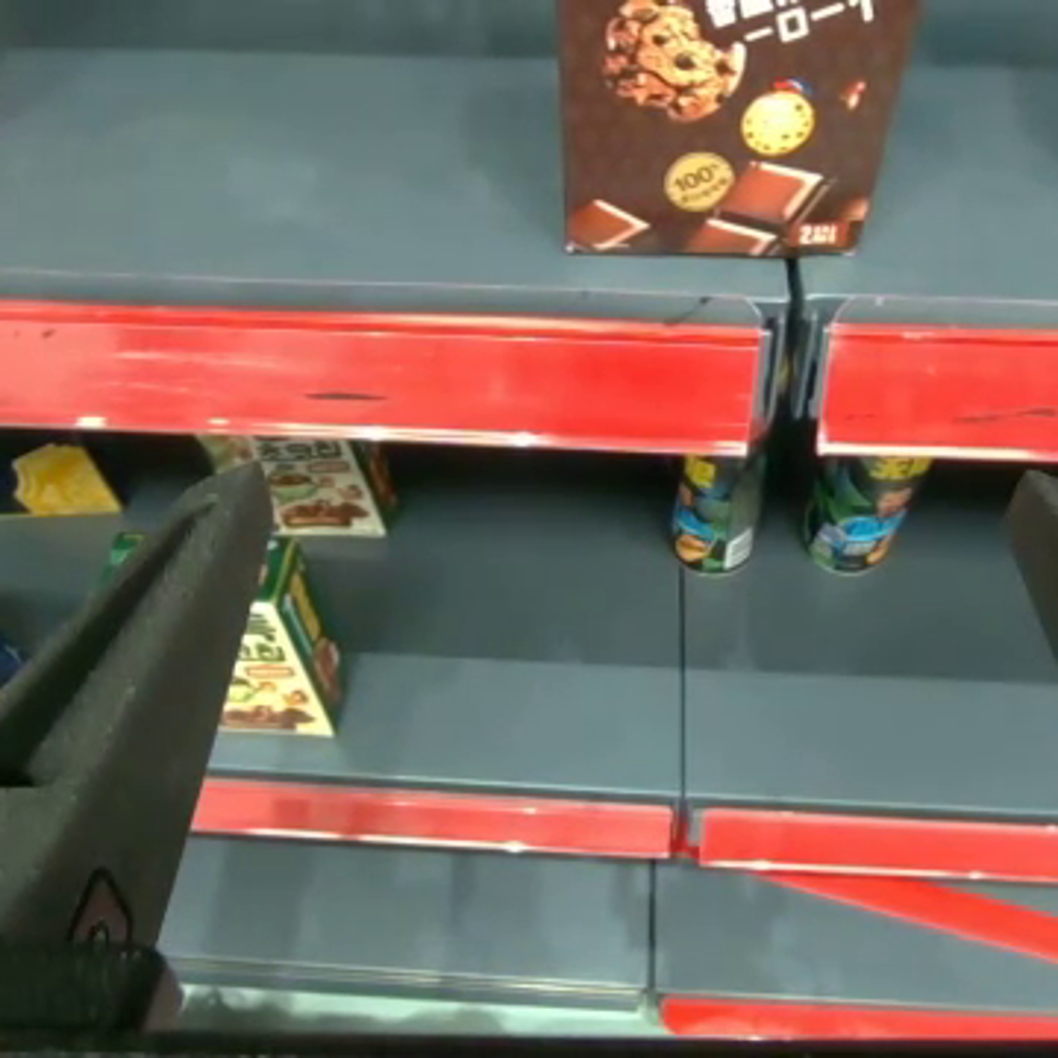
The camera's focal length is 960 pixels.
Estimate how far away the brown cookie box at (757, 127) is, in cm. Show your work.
Physical size ≈ 9.4 cm
Edge pixels: (565, 127), (889, 127)
Size in the image = 889 - 565 = 324 px
Depth = focal length × physical size / size in the image = 960 × 9.4 / 324 = 27.9 cm
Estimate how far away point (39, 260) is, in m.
0.305
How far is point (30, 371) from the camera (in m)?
0.321
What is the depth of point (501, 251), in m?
0.304
